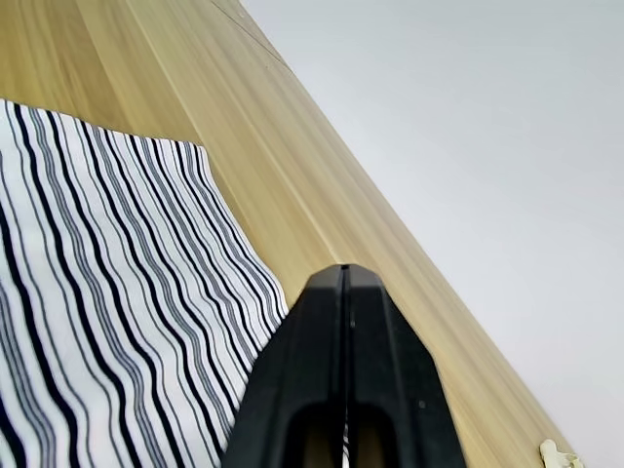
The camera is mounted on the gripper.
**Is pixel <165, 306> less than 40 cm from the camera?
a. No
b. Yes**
b

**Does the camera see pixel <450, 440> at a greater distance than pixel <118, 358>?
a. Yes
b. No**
b

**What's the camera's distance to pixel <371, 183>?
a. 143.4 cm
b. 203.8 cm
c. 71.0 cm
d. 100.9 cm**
c

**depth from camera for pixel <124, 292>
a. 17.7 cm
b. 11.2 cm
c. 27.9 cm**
a

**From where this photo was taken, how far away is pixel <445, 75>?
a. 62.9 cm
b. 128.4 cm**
a

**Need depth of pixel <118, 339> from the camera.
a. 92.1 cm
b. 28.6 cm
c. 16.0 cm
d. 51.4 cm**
c

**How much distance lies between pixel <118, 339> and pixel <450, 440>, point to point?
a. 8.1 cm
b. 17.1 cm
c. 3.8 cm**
b

